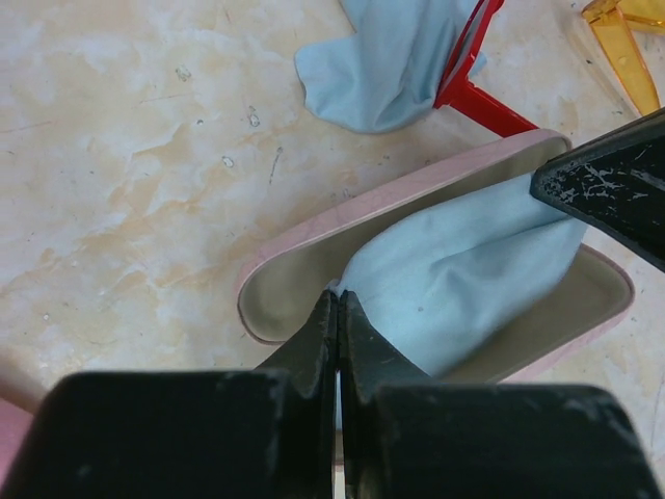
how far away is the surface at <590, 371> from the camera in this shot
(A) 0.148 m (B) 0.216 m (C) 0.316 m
(B)

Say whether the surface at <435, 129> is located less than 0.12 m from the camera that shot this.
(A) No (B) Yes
(A)

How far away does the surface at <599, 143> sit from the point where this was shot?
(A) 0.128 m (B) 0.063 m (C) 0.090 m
(A)

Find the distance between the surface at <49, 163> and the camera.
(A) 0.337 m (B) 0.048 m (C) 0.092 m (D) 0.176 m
(D)

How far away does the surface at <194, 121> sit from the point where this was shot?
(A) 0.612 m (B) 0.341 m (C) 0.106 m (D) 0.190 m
(D)

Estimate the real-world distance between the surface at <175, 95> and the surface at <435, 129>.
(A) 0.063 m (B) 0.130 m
(B)

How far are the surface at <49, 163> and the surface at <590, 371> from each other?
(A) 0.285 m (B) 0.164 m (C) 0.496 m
(A)

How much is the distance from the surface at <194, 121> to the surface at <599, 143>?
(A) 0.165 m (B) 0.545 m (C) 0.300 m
(A)

